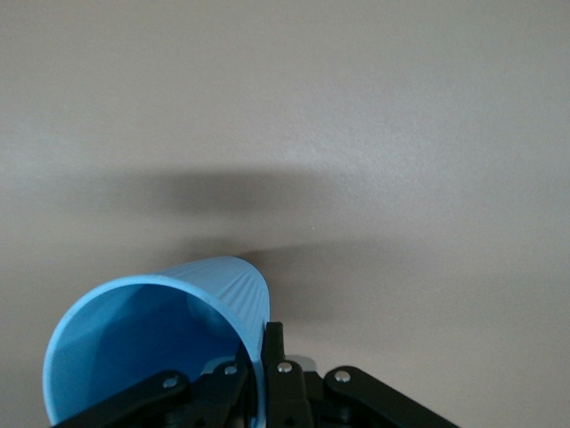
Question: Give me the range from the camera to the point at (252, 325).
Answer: 13.7 centimetres

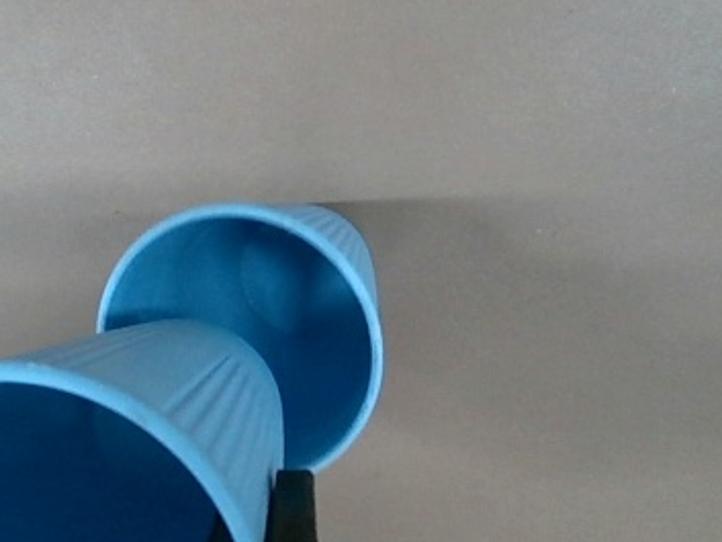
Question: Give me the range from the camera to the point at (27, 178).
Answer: 33.0 centimetres

